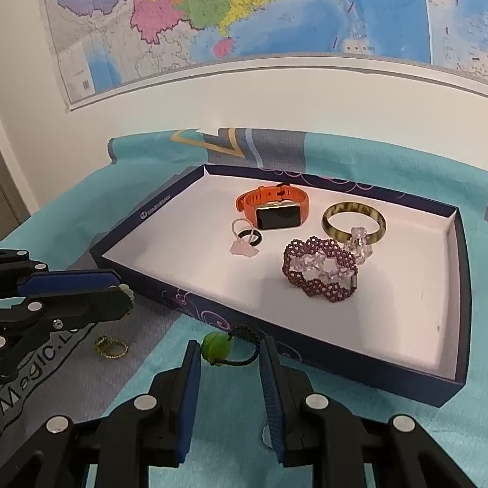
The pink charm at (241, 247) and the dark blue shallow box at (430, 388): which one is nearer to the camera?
It's the dark blue shallow box.
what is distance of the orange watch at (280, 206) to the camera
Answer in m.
Roughly 0.253 metres from the viewpoint.
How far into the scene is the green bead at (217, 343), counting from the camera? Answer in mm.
Its depth is about 125 millimetres.
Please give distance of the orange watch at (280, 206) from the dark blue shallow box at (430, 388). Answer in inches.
Approximately 7.5 inches.
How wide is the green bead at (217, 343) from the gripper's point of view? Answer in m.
Maybe 0.013 metres.
